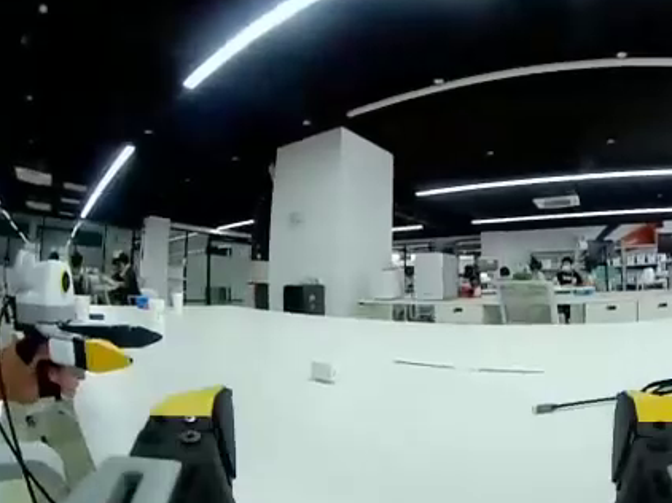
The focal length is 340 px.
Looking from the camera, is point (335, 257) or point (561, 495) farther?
point (335, 257)

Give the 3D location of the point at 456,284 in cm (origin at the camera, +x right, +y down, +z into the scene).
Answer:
(108.4, 30.2, 290.1)

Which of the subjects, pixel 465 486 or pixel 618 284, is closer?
pixel 465 486

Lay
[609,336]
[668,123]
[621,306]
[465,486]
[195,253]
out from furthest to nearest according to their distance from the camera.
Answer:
1. [195,253]
2. [668,123]
3. [621,306]
4. [609,336]
5. [465,486]

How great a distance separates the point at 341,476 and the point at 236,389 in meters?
0.292

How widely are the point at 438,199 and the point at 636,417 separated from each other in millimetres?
5519

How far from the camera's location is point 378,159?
4098 mm

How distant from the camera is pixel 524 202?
4833 millimetres

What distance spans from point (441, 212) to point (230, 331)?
4.818m

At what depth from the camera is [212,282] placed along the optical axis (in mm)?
6292

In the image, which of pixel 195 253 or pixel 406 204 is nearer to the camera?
pixel 406 204

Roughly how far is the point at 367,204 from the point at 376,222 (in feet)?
0.851

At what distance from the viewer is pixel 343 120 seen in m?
3.609

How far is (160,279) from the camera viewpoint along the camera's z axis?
626.4 cm

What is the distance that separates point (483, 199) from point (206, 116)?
4.273 metres

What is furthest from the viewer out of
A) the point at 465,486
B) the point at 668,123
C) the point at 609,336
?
the point at 668,123

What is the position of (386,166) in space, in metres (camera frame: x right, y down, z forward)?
(0.625, -1.104, 4.226)

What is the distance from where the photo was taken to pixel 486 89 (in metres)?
2.802

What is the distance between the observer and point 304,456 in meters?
0.282

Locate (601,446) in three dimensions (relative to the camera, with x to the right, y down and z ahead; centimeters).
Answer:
(23.2, 19.0, 20.0)

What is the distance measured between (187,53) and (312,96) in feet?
4.560

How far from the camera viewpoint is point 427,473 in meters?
0.235

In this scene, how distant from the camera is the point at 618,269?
4.320 m
